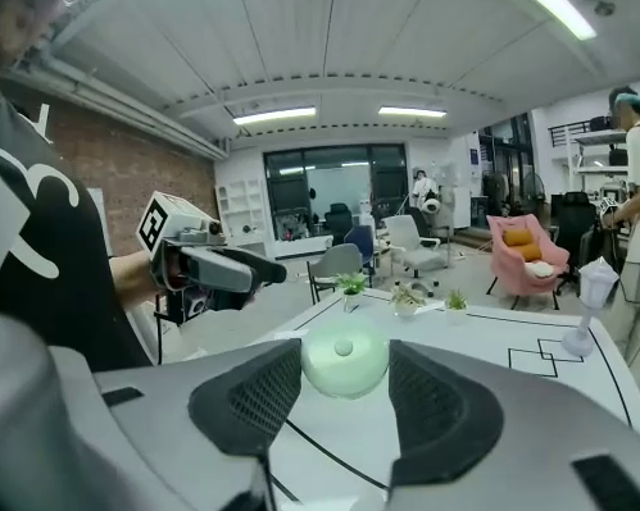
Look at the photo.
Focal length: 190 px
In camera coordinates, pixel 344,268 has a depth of 1.6 m.
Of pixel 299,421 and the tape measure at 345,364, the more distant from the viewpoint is pixel 299,421.
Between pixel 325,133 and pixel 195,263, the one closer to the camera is pixel 195,263.
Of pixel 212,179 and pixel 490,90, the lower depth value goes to pixel 490,90.
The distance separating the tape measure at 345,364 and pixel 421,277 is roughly 2.7 m.
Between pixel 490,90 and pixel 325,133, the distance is 3.5 m.
